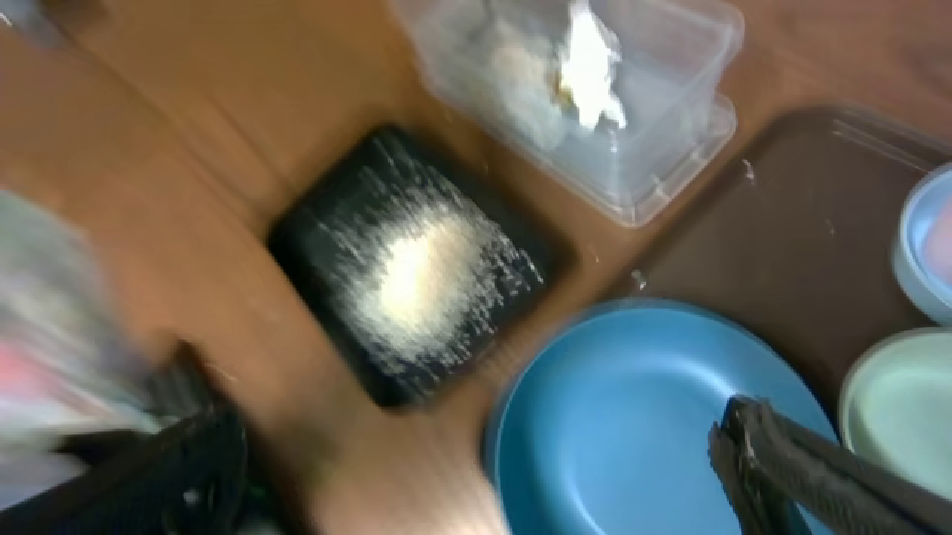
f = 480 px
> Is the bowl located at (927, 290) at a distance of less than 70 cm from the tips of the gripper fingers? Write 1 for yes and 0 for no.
1
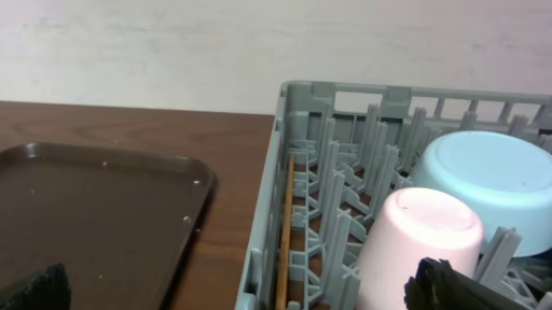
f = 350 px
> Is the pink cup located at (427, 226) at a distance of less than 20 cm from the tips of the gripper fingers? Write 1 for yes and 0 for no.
1
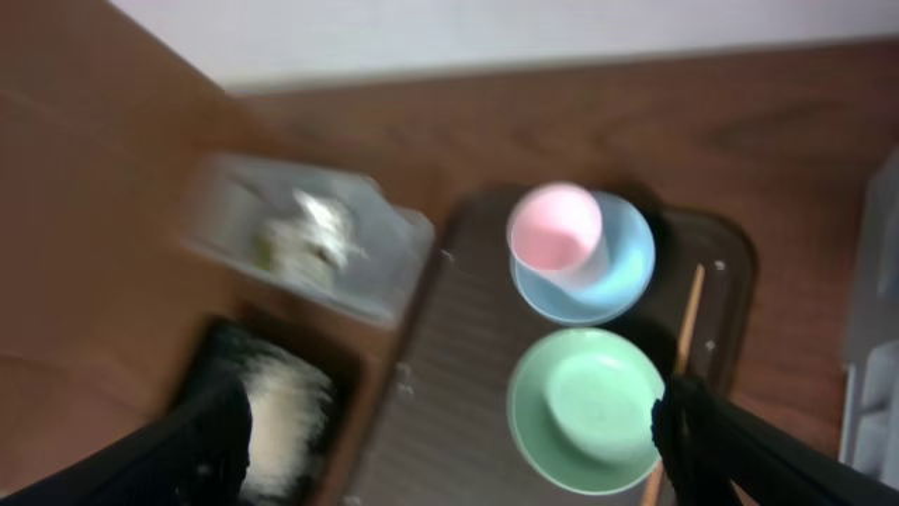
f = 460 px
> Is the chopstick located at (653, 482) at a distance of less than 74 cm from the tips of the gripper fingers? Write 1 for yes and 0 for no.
1
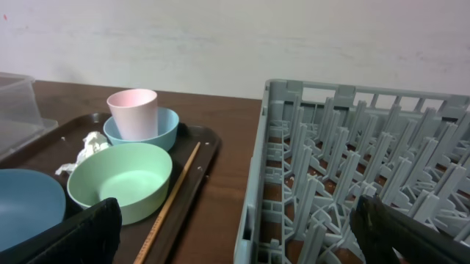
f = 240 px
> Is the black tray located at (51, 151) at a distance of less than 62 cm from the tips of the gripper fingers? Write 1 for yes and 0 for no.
1
